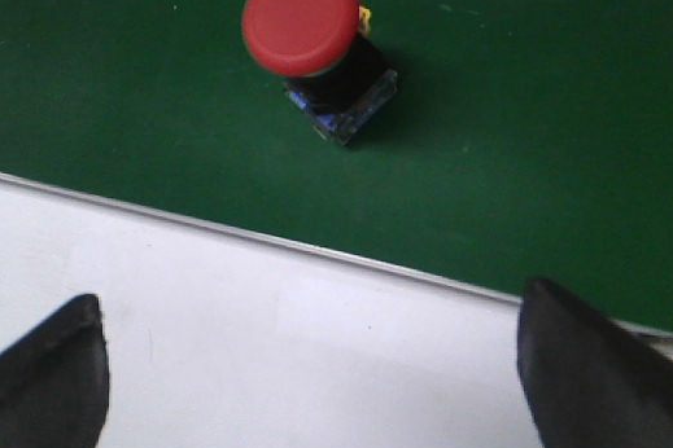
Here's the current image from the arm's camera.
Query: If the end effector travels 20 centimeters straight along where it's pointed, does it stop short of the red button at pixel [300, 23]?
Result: No.
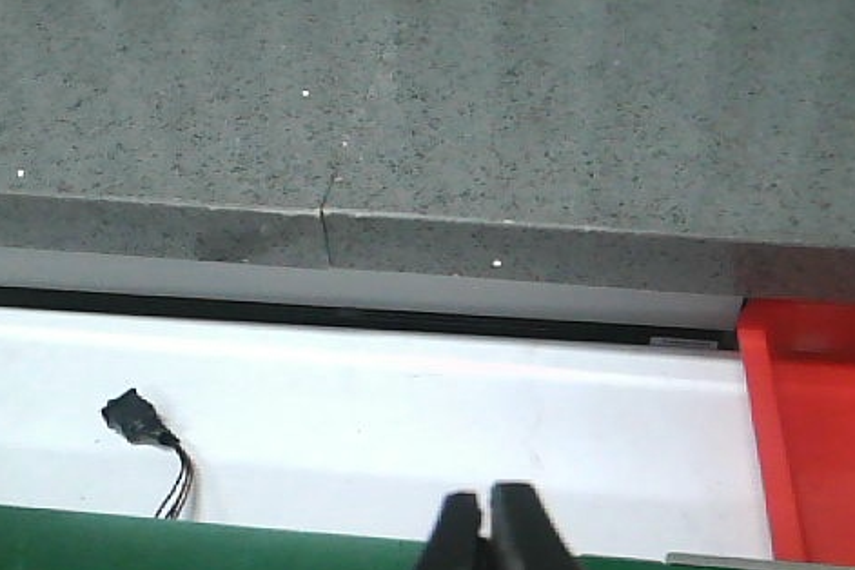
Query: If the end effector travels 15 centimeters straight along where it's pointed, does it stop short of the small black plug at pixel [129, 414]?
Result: Yes.
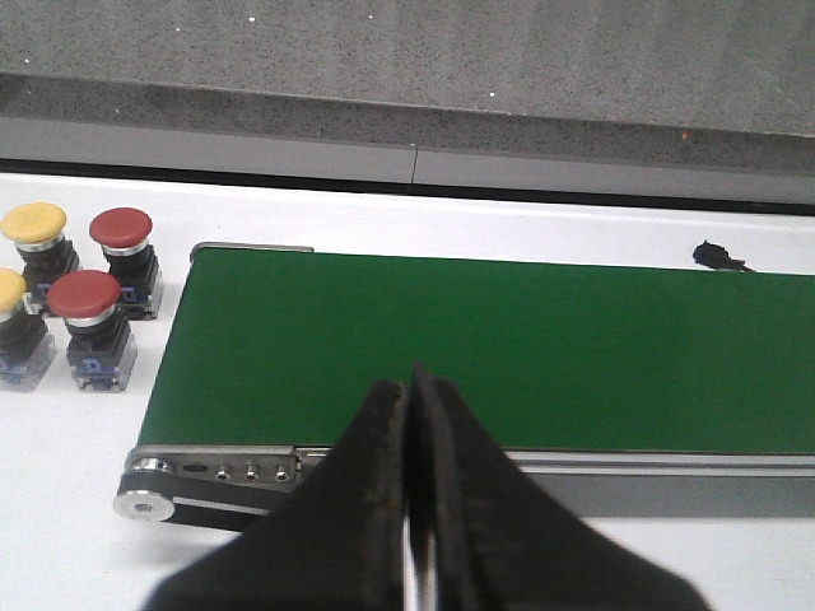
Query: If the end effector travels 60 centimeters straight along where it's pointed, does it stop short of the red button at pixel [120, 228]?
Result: No.
